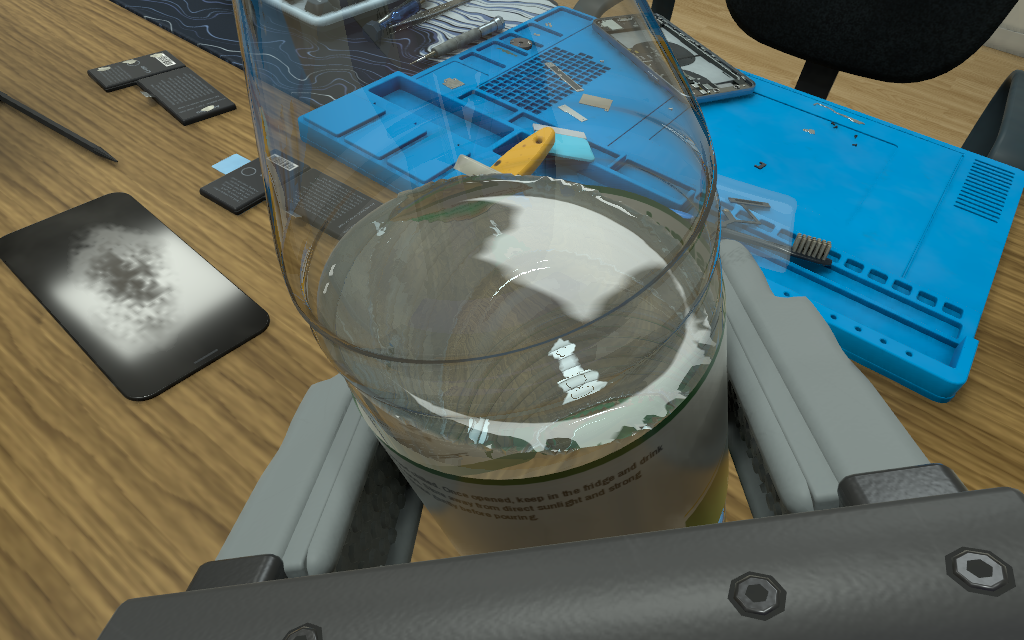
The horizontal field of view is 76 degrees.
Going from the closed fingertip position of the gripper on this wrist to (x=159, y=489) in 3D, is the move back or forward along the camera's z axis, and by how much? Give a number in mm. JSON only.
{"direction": "forward", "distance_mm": 110}

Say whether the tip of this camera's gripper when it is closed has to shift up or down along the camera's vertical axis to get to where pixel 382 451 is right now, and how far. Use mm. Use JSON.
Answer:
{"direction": "down", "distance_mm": 23}

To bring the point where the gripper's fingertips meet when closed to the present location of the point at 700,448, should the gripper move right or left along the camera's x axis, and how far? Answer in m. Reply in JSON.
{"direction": "right", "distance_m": 0.018}

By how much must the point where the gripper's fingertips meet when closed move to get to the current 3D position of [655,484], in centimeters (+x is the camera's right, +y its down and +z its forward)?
(1.0, 2.3, -5.8)

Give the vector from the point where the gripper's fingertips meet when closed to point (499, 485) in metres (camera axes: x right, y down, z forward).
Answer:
(-0.012, 0.021, -0.066)

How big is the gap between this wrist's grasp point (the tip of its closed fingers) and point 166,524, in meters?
0.19

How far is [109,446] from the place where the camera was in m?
0.28

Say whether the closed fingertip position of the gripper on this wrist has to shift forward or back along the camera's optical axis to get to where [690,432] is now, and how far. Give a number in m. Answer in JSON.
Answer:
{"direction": "back", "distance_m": 0.059}

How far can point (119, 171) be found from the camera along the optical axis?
0.41 m

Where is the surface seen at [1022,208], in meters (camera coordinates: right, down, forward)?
(0.359, -0.078, 0.457)

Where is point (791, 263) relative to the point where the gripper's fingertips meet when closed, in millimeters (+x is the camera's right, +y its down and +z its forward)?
(154, -35, 230)

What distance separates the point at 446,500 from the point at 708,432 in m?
0.04

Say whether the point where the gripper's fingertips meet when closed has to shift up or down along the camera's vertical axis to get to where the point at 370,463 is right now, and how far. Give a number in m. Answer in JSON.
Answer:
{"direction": "down", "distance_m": 0.022}

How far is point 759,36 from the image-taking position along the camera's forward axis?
115.5 centimetres

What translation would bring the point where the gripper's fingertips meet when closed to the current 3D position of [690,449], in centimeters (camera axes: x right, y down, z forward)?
(1.6, 1.8, -5.6)

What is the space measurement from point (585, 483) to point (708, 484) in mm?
33

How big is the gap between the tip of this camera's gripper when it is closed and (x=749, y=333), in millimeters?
54

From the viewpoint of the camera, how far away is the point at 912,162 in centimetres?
48.1

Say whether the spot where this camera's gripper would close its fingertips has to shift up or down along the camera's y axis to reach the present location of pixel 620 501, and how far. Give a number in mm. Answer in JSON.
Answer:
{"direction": "down", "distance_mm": 25}

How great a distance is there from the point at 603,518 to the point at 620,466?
1.2 centimetres
